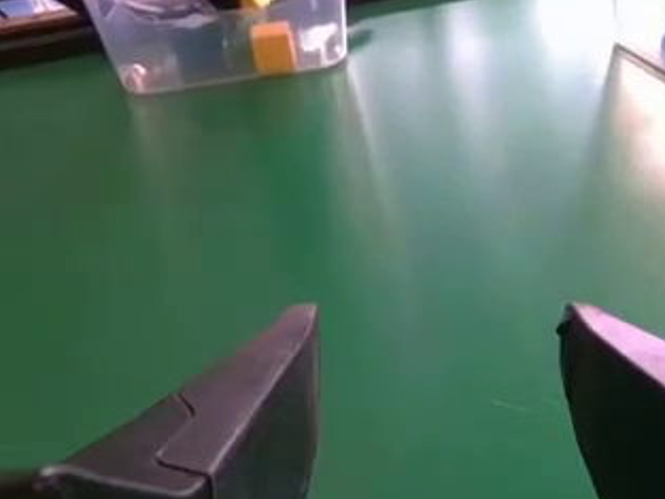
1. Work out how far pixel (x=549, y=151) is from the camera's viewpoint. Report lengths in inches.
16.1
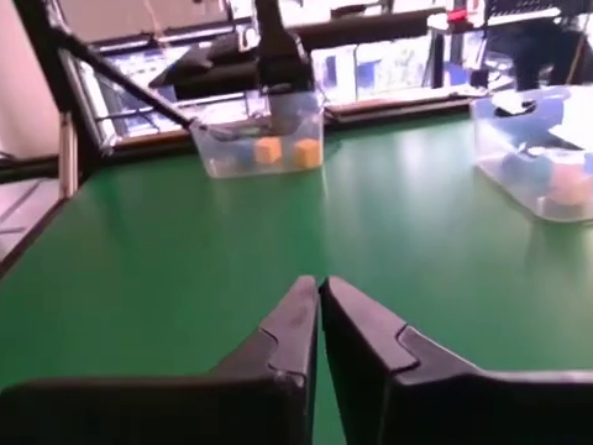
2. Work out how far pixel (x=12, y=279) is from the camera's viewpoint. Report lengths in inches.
17.8
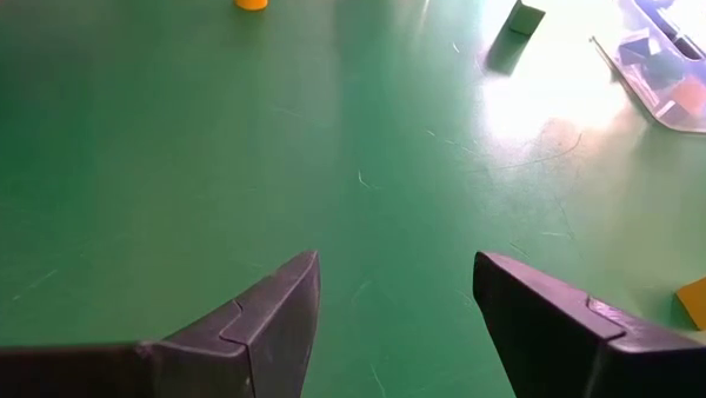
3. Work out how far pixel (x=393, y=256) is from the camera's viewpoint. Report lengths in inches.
9.6
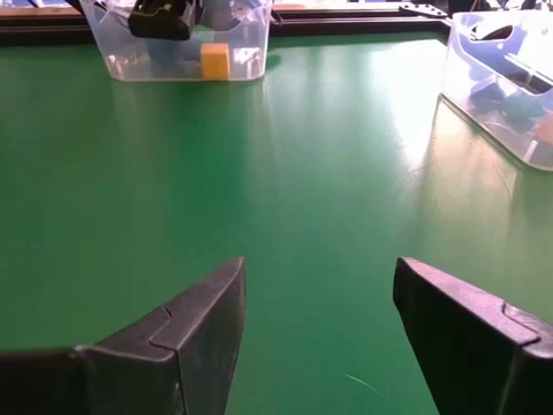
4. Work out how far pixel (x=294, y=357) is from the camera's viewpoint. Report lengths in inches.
7.9
